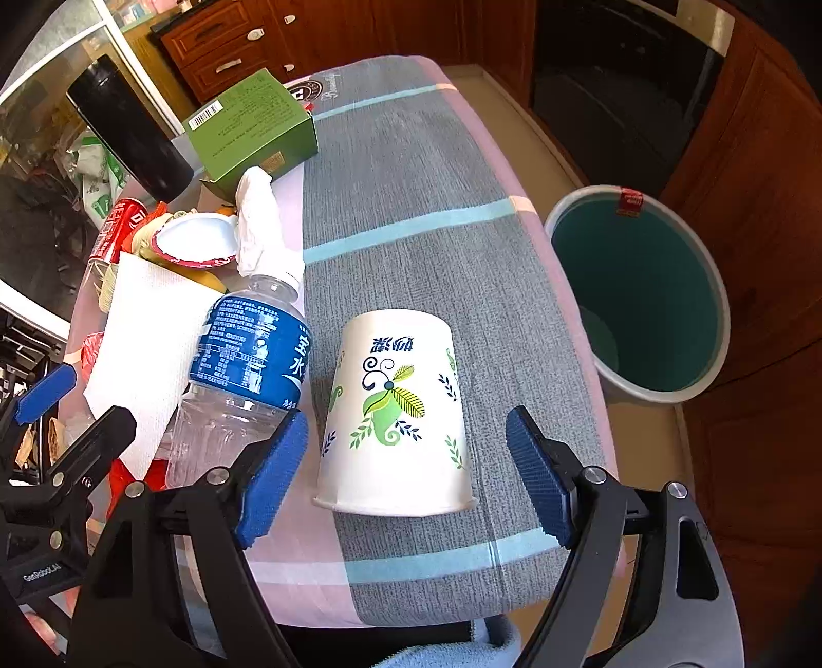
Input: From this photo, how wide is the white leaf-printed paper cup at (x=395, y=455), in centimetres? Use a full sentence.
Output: From the image, the width of the white leaf-printed paper cup at (x=395, y=455) is estimated at 5 cm.
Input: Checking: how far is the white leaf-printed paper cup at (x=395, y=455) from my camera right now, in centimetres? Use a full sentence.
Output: The range from the camera to the white leaf-printed paper cup at (x=395, y=455) is 10 cm.
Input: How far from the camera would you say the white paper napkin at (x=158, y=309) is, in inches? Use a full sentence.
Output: The camera is separated from the white paper napkin at (x=158, y=309) by 7 in.
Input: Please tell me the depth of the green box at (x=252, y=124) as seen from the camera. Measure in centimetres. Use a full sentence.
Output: The green box at (x=252, y=124) has a depth from the camera of 20 cm.
